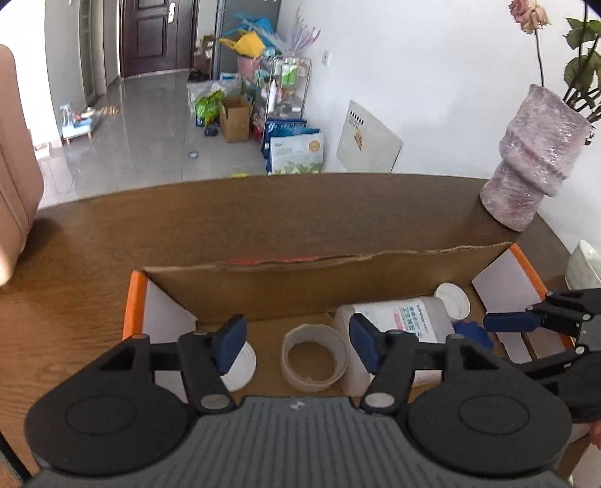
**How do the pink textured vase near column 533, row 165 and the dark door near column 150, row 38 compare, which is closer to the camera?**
pink textured vase

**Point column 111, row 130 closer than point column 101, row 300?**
no

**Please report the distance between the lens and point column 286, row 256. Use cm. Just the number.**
26.3

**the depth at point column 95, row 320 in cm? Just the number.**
17.9

